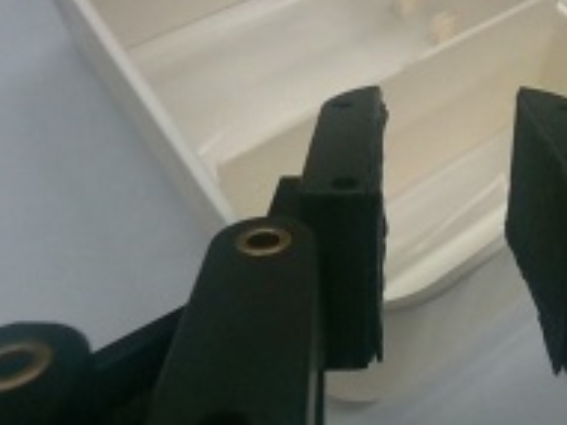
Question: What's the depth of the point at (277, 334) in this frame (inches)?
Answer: Close to 2.5 inches.

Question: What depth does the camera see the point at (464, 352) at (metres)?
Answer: 0.197 metres from the camera.

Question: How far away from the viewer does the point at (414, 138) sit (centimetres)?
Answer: Maybe 21.0 centimetres.

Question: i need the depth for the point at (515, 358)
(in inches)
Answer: Roughly 7.7 inches.

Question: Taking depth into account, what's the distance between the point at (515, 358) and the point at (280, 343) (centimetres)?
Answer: I get 15.4 centimetres.

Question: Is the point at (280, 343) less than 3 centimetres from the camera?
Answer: No.

